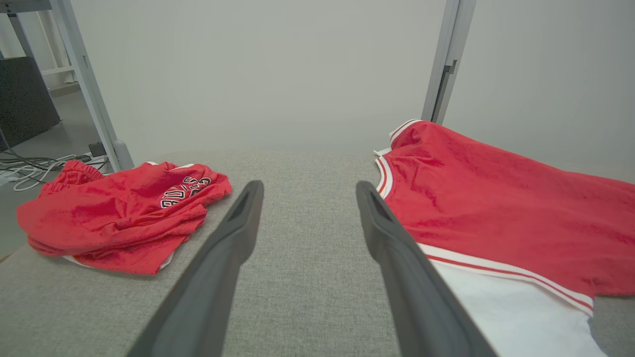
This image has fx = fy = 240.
- From the camera, how far is the garment located at (496, 213)? Measure in millimetres.
- 274 millimetres
- Distance of the spot at (308, 137) from the lens? Measure in millimetres.
- 750 millimetres
- Which has the larger distance to the camera, the spot at (548, 269) or the spot at (479, 79)?
- The spot at (479, 79)
- The spot at (479, 79) to the garment located at (496, 213), how far? Measure in millimetres.
- 515 millimetres
- How far is the spot at (57, 126) from me, looking through this camera? Measure in millimetres.
- 1581 millimetres
- Are the camera and the spot at (139, 60) separated by more than 2000 millimetres? Yes or no?
- No
- Measure how far the spot at (407, 97) and the spot at (548, 269) are from each other. Measure in millimetres.
- 550 millimetres
